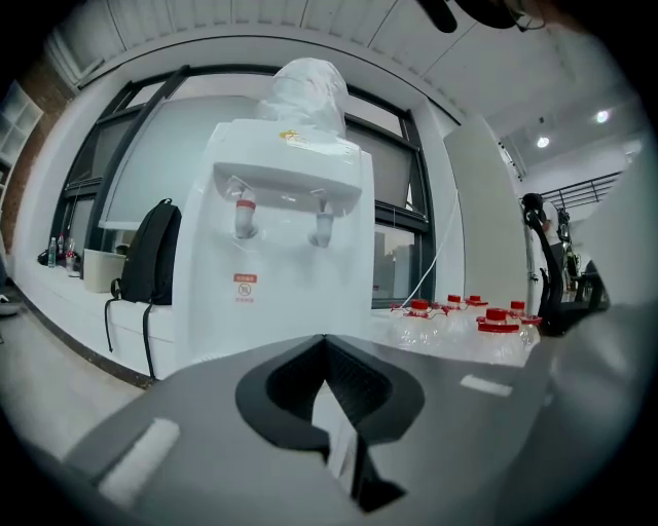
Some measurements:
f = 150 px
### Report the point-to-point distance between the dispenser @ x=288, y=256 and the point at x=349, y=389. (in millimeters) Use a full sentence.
Going straight from the dispenser @ x=288, y=256 to the point at x=349, y=389 covers 199 millimeters.

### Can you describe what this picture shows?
A fisheye view from a gripper shows a white water dispenser in front of a curved-looking window, with a black bag on the ledge to its left, clear plastic jugs with red caps to its right, and office chairs in the background.

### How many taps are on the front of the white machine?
There are two taps on the front of it.

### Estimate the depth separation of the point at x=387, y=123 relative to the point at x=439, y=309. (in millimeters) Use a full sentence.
The depth gap between the point at x=439, y=309 and the farther point at x=387, y=123 is 828 millimeters.

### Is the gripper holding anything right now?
No, the gripper doesn't appear to be holding anything.

